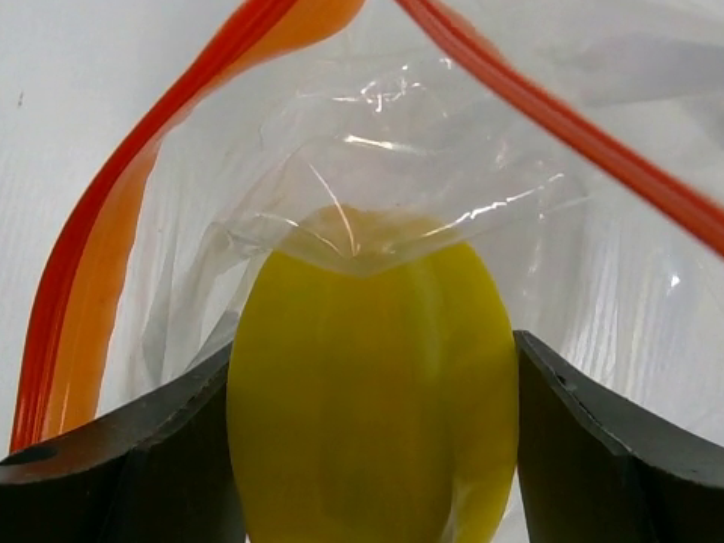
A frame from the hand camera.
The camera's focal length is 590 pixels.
Prompt: How far is the surface at (548, 484) from where the picture was taken?
A. 10.7 cm
B. 22.6 cm
Response: A

Prompt: Relative to the camera, is the surface at (551, 403) farther off than the surface at (528, 227)?
A. Yes
B. No
Response: B

Prompt: how far is the surface at (620, 261) from the surface at (217, 148) in real life
A. 18.1 cm
B. 28.3 cm
C. 7.4 cm
D. 11.6 cm
Response: A

Prompt: Determine the distance from the surface at (516, 269) to the surface at (551, 403).
A. 15.0 cm
B. 26.2 cm
Response: A

Prompt: Where along the depth axis is the surface at (373, 14), counting from the camera?
A. 25.3 cm
B. 90.8 cm
C. 47.9 cm
D. 13.3 cm
Response: A

Prompt: Is the surface at (620, 261) less than 39 cm from the camera?
A. No
B. Yes
Response: B

Prompt: Where along the depth axis is the surface at (516, 269), counting from the camera?
A. 11.6 cm
B. 24.9 cm
Response: B

Prompt: Is the surface at (217, 148) at less than 14 cm from the camera?
A. Yes
B. No
Response: B

